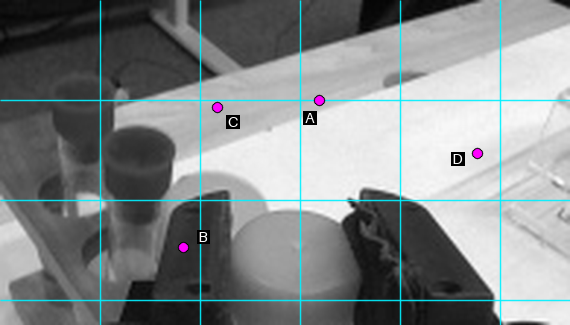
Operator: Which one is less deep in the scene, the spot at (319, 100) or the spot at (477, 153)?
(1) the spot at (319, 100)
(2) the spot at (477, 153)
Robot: 2
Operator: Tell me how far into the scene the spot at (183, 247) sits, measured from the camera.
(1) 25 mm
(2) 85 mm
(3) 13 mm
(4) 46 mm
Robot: 2
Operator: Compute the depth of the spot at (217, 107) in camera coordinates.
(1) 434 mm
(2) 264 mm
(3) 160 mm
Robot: 1
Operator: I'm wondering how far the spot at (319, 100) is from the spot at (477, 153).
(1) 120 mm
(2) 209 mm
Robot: 1
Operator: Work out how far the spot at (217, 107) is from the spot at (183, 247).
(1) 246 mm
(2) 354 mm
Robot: 2
